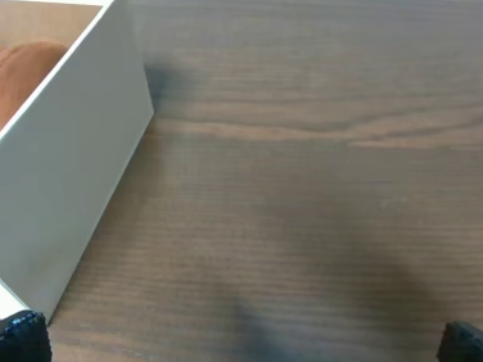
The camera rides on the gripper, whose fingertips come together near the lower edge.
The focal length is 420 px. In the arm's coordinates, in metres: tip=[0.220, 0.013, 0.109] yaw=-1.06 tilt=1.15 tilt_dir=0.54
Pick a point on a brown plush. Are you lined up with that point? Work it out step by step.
Brown plush: pixel (10, 76)
Where the gripper would land if it went straight down: below the picture
Gap right in the picture ≈ -0.126 m
Gap up in the picture ≈ 0.159 m
Picture right, in the arm's axes = (cos(yaw), sin(yaw)) = (cos(-1.06), sin(-1.06)) = (0.489, -0.872)
Picture up, in the arm's axes = (-sin(yaw), cos(yaw)) = (0.872, 0.489)
Move = gap right * picture right + gap up * picture up = -0.126 * (0.489, -0.872) + 0.159 * (0.872, 0.489) = (0.077, 0.188) m
New position = tip + move = (0.220, 0.013) + (0.077, 0.188) = (0.297, 0.201) m
Length of the move = sqrt(0.077^2 + 0.188^2) = 0.203 m
Lined up (within 0.02 m)? 0.203 >= 0.02, so no
